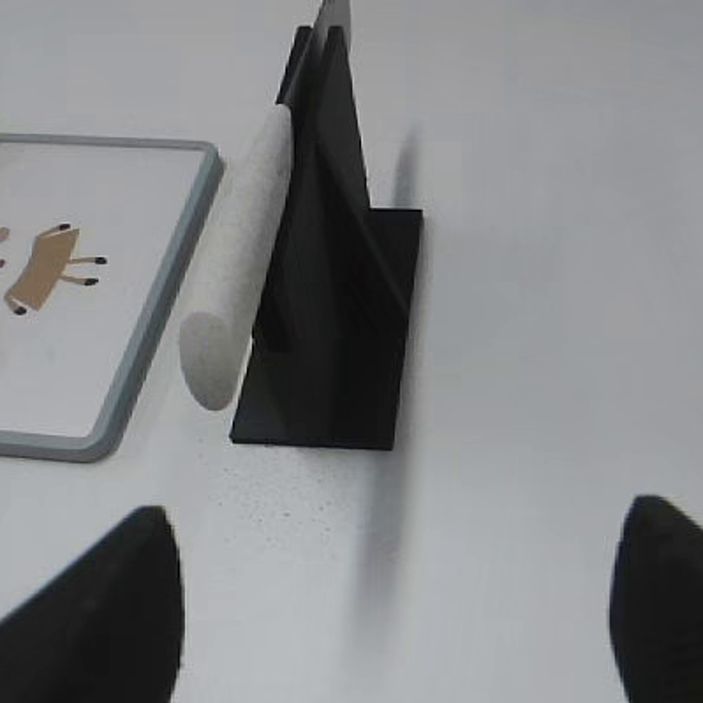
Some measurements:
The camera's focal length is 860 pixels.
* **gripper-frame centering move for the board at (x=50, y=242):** 19.1 cm to the left; 5.4 cm down
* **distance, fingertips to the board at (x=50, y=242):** 43.8 cm
